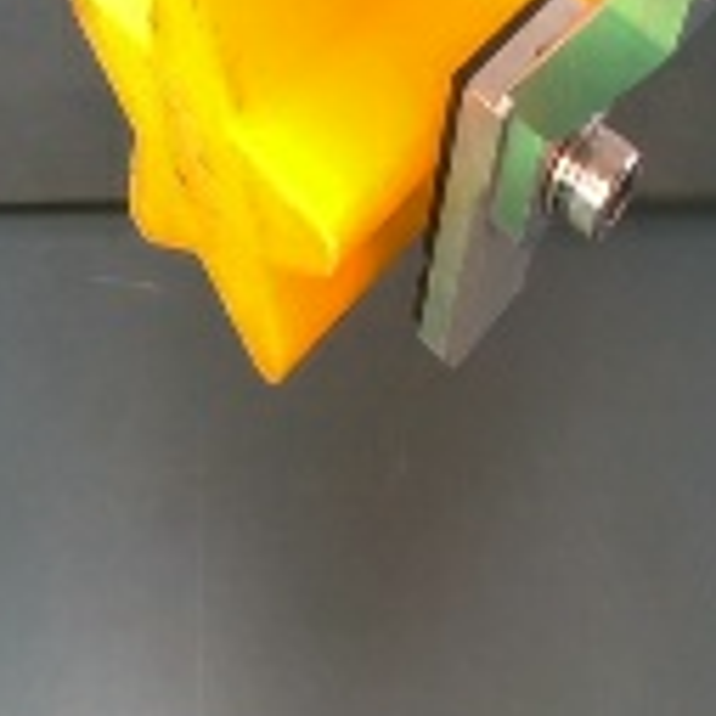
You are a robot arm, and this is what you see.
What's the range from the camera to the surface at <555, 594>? about 31.9 cm
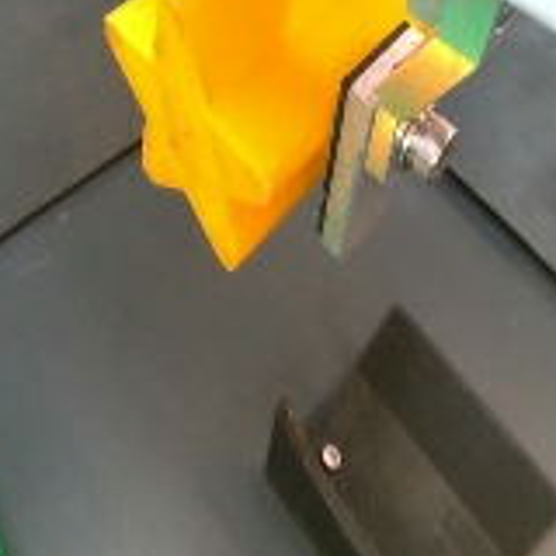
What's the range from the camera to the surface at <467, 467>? about 32.0 cm
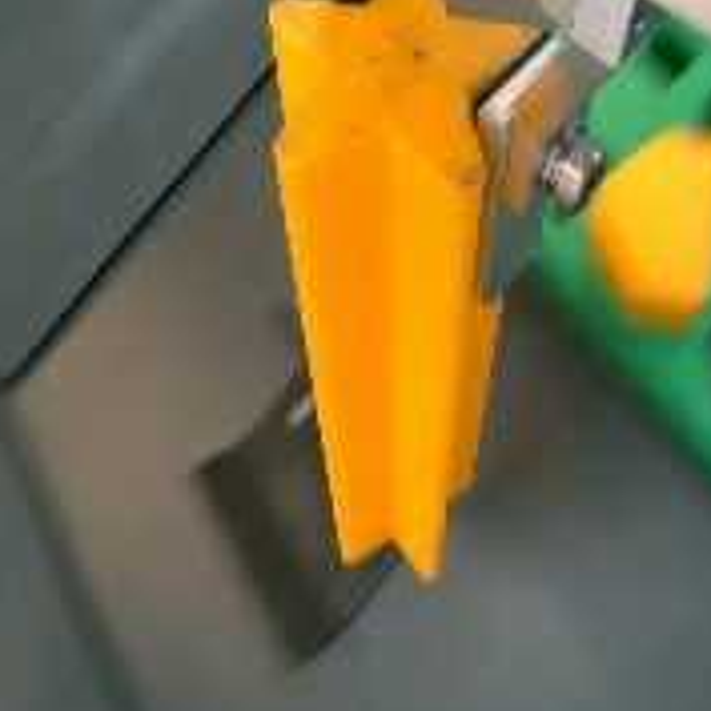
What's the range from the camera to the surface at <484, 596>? about 38.3 cm
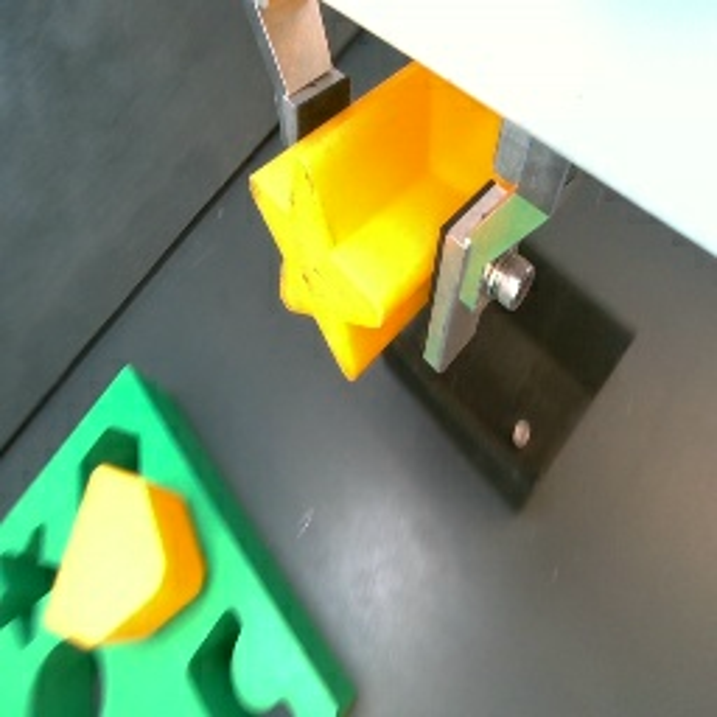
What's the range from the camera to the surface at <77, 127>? about 35.9 cm
